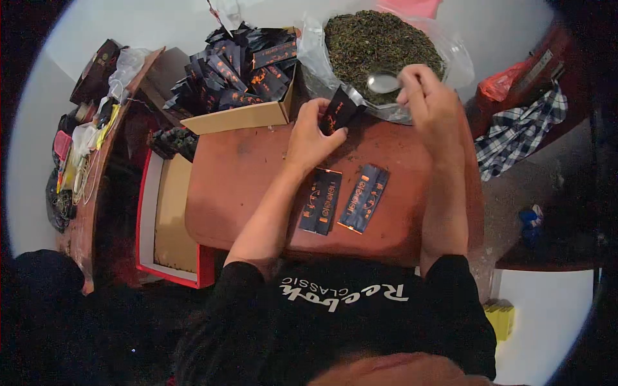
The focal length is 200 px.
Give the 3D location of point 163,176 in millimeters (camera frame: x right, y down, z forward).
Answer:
(-611, -65, 660)

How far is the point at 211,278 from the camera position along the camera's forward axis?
0.442 metres

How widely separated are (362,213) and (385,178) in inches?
3.41

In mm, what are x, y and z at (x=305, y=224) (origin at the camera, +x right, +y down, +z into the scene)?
(-9, 62, 374)

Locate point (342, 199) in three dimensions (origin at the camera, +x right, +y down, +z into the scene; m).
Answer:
(0.065, 0.015, 0.393)

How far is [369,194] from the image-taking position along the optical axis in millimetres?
377

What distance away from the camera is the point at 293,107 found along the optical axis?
446 mm

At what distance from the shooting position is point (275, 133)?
444 mm

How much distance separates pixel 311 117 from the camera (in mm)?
322

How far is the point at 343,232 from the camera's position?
38.2 cm

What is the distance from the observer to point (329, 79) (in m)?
0.339

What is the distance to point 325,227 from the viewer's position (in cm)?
37.1

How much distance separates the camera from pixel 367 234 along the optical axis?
376 mm
